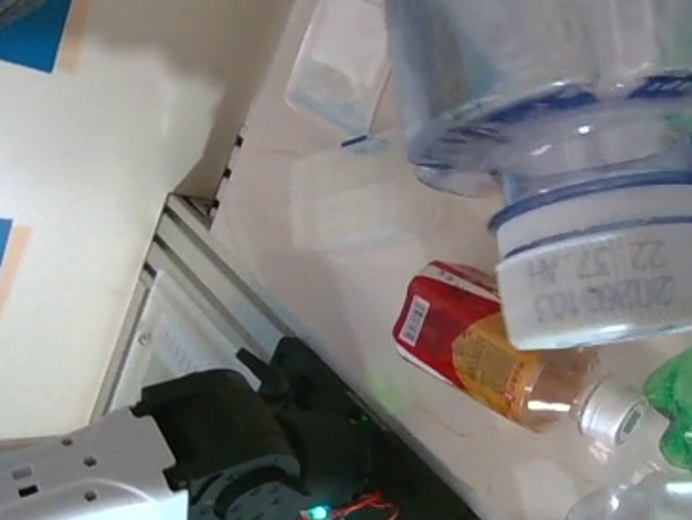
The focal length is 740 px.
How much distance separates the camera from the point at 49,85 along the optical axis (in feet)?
1.912

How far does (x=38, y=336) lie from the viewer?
0.681 m

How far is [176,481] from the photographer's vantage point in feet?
1.178

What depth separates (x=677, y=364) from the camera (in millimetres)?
295

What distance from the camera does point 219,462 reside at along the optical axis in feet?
1.214

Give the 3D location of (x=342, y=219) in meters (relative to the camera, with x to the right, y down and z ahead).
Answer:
(-0.001, -0.026, 0.497)

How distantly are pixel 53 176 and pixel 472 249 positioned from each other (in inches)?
14.30

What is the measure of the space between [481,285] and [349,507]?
17.6 cm

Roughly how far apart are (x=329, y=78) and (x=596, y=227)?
16.99 inches

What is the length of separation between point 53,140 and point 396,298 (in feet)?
1.026

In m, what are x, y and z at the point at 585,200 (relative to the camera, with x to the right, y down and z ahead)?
(0.043, -0.010, 0.130)

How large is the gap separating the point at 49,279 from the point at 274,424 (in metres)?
0.343

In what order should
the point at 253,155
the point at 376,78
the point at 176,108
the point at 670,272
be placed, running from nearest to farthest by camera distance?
the point at 670,272 → the point at 376,78 → the point at 253,155 → the point at 176,108

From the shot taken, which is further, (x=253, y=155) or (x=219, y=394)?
(x=253, y=155)

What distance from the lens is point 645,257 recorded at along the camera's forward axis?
12.5 cm

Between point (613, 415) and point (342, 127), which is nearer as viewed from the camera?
point (613, 415)

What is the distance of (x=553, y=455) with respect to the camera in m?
0.383

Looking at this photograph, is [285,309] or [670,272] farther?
[285,309]

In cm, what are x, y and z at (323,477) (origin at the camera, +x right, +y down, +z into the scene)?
(-1.3, 12.8, 42.9)

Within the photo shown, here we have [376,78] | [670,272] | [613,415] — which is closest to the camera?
[670,272]

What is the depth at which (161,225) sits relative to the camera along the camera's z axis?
69.6 centimetres

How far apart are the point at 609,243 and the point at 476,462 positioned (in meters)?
0.317

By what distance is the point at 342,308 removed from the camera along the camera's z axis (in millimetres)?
511
